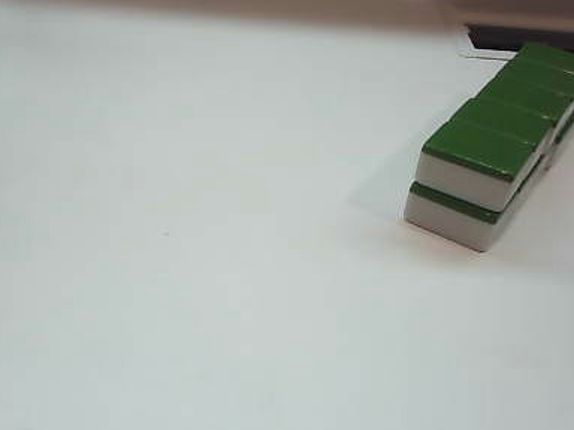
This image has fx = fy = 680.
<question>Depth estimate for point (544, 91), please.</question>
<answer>approximately 38.5 centimetres</answer>
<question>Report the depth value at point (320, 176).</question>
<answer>approximately 37.7 centimetres</answer>
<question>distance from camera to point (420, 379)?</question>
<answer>approximately 26.7 centimetres</answer>
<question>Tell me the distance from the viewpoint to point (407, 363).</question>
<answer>approximately 27.3 centimetres</answer>
